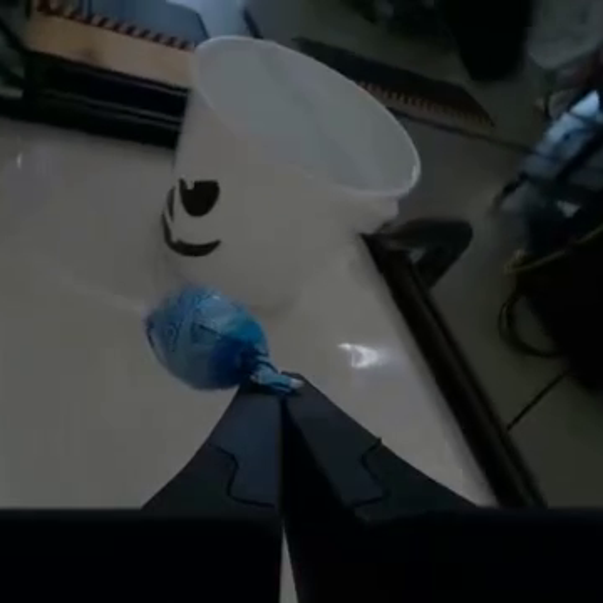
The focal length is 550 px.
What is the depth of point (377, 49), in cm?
357.0
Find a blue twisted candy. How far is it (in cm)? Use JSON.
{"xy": [205, 334], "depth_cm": 11.5}
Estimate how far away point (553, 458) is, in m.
1.672
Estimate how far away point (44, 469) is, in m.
0.242
